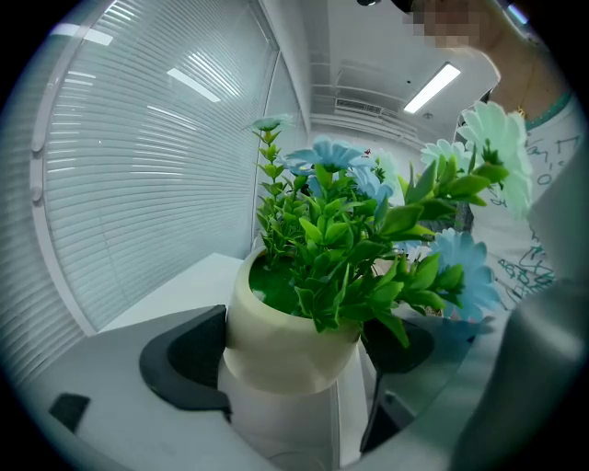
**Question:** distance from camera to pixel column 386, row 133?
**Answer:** Close to 232.3 cm.

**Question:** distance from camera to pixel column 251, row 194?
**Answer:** Close to 101.4 cm.

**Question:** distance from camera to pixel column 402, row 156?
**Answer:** Close to 248.6 cm.

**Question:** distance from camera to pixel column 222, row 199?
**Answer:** Close to 71.4 cm.

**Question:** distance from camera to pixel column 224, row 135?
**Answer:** Close to 58.1 cm.

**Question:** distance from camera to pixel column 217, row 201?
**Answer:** Close to 68.3 cm.

